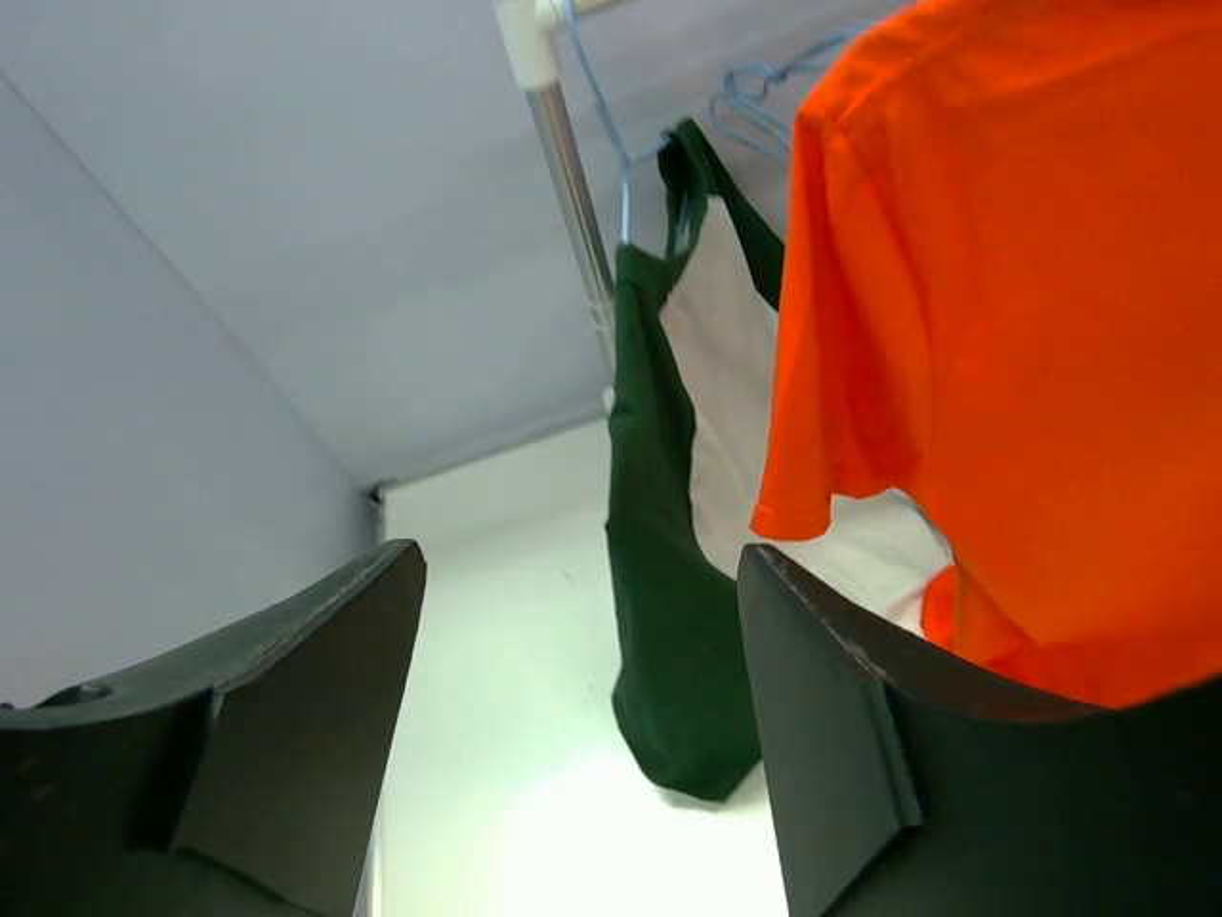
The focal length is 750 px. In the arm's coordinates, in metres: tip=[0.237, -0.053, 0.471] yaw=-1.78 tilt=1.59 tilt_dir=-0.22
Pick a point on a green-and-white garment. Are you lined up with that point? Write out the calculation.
Green-and-white garment: pixel (669, 574)
Going straight down, the gripper lands: below the picture
Offset right in the picture ≈ -0.023 m
Offset up in the picture ≈ 0.146 m
Picture right, in the arm's axes = (cos(yaw), sin(yaw)) = (cos(-1.78), sin(-1.78)) = (-0.208, -0.978)
Picture up, in the arm's axes = (-sin(yaw), cos(yaw)) = (0.978, -0.208)
Move = offset right · picture right + offset up · picture up = -0.023 · (-0.208, -0.978) + 0.146 · (0.978, -0.208) = (0.148, -0.008) m
Goal = tip + move = (0.237, -0.053) + (0.148, -0.008) = (0.385, -0.061) m
Distance to move = √(0.148² + (-0.008)²) = 0.148 m
Lined up (within 0.02 m)? 0.148 ≥ 0.02, so no
